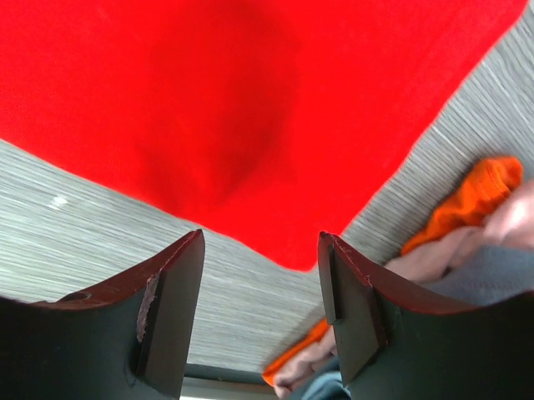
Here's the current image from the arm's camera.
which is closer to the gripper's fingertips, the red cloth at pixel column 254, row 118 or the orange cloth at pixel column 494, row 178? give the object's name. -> red cloth
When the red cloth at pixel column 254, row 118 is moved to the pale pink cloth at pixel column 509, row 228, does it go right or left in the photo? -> right
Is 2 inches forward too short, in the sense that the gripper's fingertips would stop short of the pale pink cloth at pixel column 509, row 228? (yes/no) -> No
